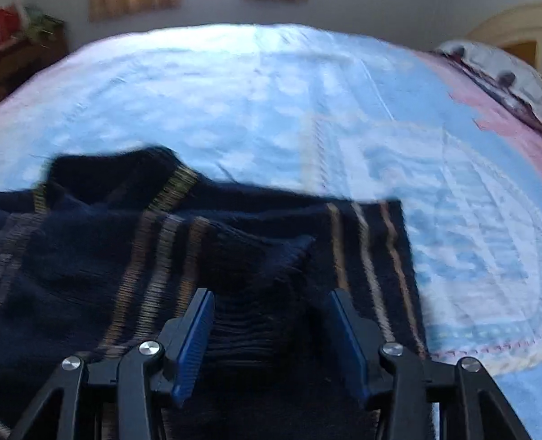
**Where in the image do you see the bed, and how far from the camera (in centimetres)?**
266,102, 33 cm

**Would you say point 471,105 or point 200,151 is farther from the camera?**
Point 471,105 is further.

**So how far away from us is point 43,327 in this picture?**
Approximately 11 cm.

